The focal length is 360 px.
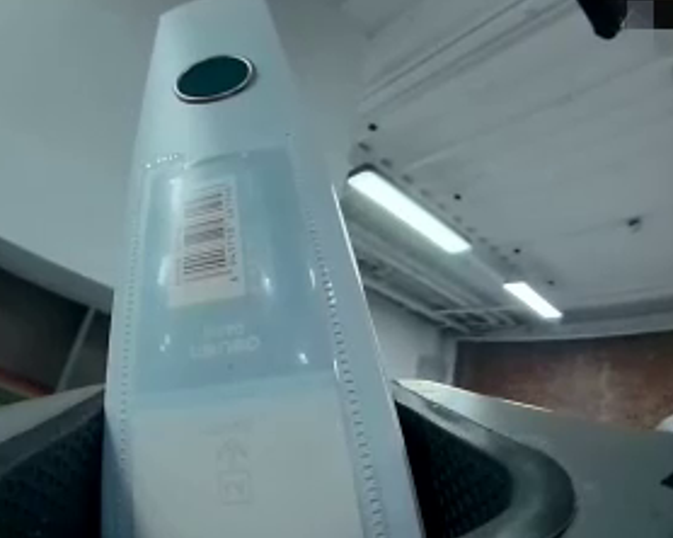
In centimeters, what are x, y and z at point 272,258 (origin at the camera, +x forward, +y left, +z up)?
(10.3, 1.8, 0.3)

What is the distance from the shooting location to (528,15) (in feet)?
4.673

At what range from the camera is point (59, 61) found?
69.1 cm

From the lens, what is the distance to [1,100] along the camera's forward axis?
591mm

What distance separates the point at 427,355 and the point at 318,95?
187.89 inches

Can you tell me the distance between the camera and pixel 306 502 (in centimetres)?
8.0

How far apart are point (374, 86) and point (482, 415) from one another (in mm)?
2183

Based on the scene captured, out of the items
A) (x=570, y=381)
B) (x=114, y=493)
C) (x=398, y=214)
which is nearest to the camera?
(x=114, y=493)

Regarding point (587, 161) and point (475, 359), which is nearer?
point (587, 161)

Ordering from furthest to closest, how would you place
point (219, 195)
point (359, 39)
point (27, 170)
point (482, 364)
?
point (482, 364) > point (359, 39) > point (27, 170) > point (219, 195)

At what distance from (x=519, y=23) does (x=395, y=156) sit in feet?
4.055

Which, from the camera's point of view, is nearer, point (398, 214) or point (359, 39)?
point (359, 39)

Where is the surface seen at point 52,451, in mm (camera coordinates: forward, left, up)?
(65, 61, -45)

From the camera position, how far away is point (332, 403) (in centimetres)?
9.2

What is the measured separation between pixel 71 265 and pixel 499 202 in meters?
2.920

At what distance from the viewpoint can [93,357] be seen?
0.727 meters

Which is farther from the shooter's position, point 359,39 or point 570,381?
point 570,381

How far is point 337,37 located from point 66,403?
1.779 meters

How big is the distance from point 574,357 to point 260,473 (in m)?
5.873

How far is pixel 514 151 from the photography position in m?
2.306

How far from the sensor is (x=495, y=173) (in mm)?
2550

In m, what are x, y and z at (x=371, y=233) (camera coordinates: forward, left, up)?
(3.656, -0.349, 0.340)

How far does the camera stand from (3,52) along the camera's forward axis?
22.92 inches
